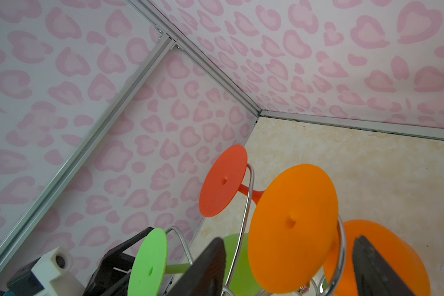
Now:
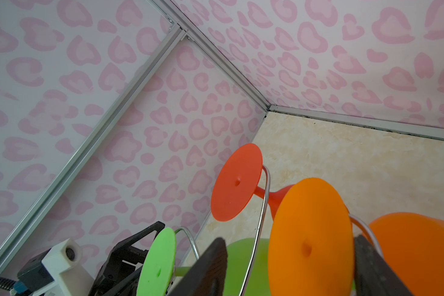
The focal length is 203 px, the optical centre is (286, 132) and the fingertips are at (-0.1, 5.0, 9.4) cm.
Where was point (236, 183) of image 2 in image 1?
[223, 182]
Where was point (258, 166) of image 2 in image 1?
[243, 164]
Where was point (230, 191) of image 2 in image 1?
[217, 190]
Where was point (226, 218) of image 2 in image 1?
[212, 213]
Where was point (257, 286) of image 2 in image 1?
[244, 274]
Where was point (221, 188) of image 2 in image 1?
[209, 187]
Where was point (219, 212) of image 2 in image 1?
[206, 209]
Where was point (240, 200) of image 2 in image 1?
[226, 197]
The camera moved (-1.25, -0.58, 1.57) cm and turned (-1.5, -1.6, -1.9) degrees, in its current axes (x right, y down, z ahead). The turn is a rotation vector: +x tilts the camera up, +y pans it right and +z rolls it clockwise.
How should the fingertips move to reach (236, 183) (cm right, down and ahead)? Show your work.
Match in image 1: (223, 182)
Lens distortion: small
Without the rotation = (223, 182) rotated by (1.5, 1.6, 1.9) degrees = (228, 174)
Disparity in y = 174 − 183 = -9 px, too small to triangulate
Depth by eye ≈ 20.3 cm
Right of the camera ≈ -5.0 cm
Down from the camera ≈ 4.8 cm
From the fingertips = (right, down, depth) − fingertips = (-5.0, 4.8, 20.3) − (-0.1, 5.0, 9.4) = (-4.9, -0.2, 10.9) cm
If I closed now, would that point be between the fingertips? no
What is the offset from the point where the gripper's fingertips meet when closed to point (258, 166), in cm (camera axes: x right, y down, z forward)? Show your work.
Match in image 1: (243, 164)
Lens distortion: small
Without the rotation = (243, 164) rotated by (1.5, 1.6, 1.9) degrees = (248, 157)
Disparity in x = 248 − 258 = -10 px
Pixels from centre = 248 − 286 = -38 px
Depth = (focal length × move right − pixels from centre × move ahead) / disparity = (203 × (-1.25) − (-38) × 1.57) / (-10) = (-253.75 − (-59.66)) / (-10) = -194.09 / (-10) = 19.4 cm
Right of the camera ≈ -2.7 cm
Down from the camera ≈ 3.0 cm
From the fingertips = (right, down, depth) − fingertips = (-2.7, 3.0, 19.4) − (-0.1, 5.0, 9.4) = (-2.6, -2.0, 10.0) cm
If I closed now, would that point be between the fingertips? no
